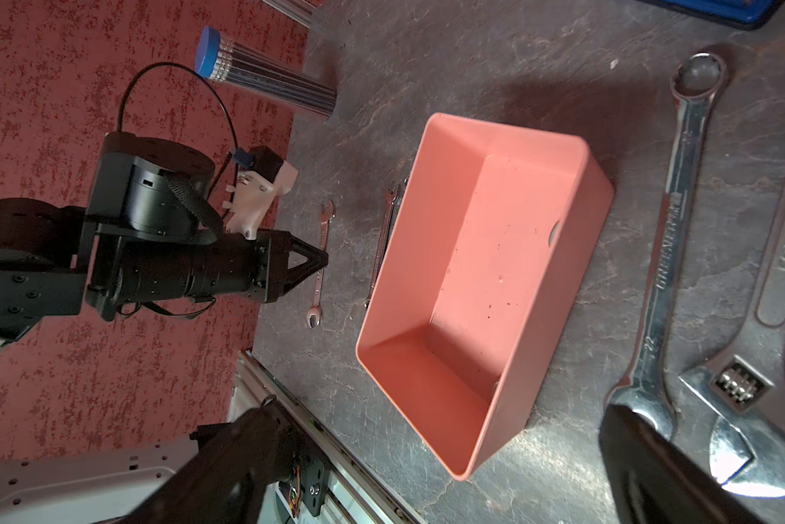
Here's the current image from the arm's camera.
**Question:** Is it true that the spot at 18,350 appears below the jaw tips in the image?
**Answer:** no

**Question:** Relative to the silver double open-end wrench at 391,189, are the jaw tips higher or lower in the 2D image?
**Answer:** lower

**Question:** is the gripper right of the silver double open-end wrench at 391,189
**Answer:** yes

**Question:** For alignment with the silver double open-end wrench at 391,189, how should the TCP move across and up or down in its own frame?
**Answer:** left 5.9 cm, then down 8.4 cm

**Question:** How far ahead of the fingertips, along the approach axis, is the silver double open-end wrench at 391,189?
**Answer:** 39.4 cm

